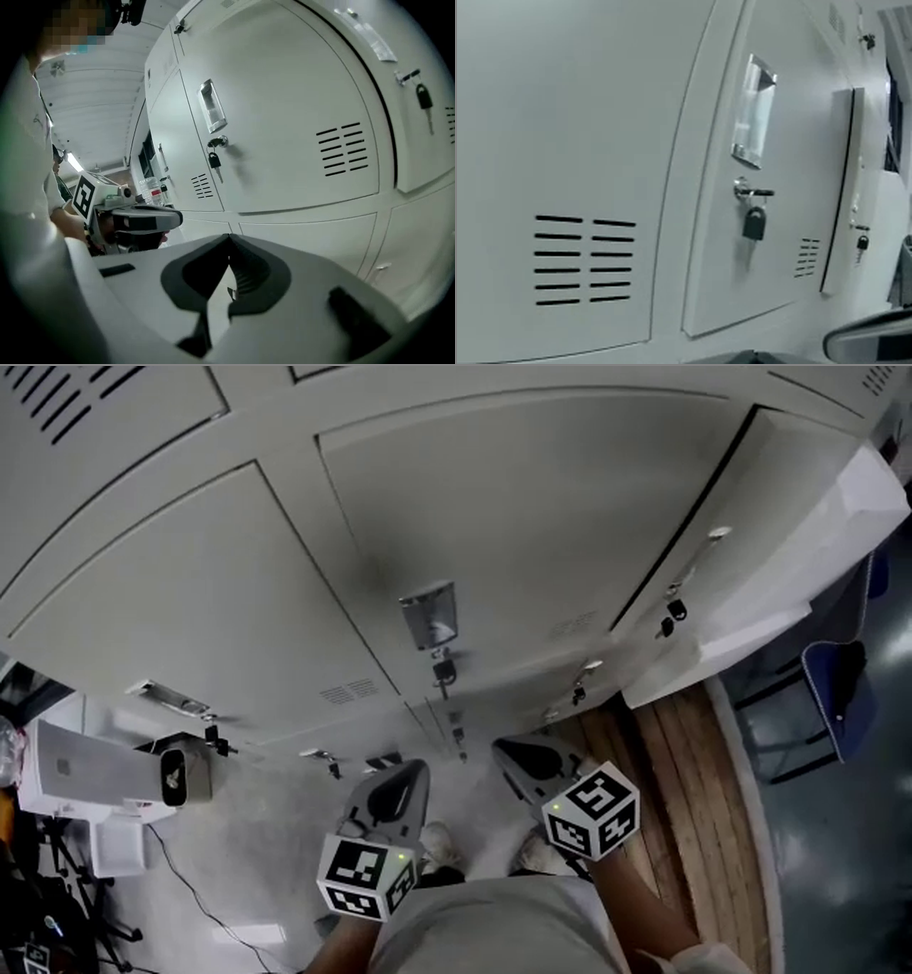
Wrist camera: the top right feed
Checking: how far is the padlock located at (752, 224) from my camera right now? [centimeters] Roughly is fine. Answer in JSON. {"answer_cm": 16}
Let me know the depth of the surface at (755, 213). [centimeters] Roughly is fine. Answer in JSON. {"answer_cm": 17}
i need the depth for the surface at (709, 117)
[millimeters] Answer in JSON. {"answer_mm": 194}
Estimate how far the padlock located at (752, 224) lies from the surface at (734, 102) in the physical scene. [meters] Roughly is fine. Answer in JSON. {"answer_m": 0.11}
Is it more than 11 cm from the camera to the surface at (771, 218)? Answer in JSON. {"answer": true}
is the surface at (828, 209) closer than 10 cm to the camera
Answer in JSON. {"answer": false}
